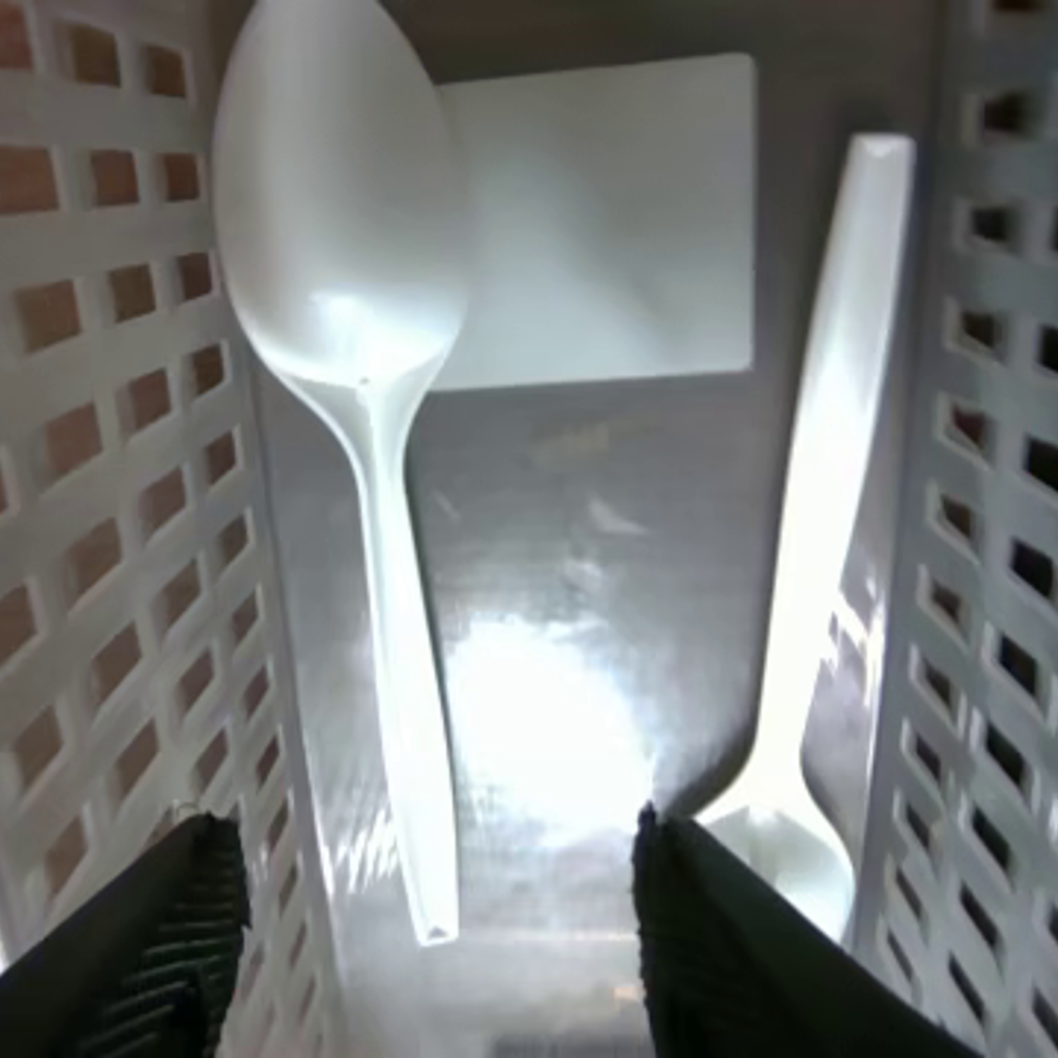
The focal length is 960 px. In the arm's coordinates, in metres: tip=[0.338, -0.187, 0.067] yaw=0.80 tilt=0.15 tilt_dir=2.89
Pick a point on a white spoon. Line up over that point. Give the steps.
White spoon: pixel (339, 195)
Where the gripper would land: (454, 587)
Offset right in the image ≈ -0.017 m
Offset up in the image ≈ 0.064 m
Image right, in the arm's axes = (cos(yaw), sin(yaw)) = (cos(0.80), sin(0.80)) = (0.697, 0.717)
Image up, in the arm's axes = (-sin(yaw), cos(yaw)) = (-0.717, 0.697)
Move = offset right * image right + offset up * image up = -0.017 * (0.697, 0.717) + 0.064 * (-0.717, 0.697) = (-0.058, 0.032) m
Goal = tip + move = (0.338, -0.187) + (-0.058, 0.032) = (0.280, -0.155) m
Length of the move = sqrt((-0.058)^2 + 0.032^2) = 0.066 m
Already lined up (within 0.02 m)? 0.066 >= 0.02, so no
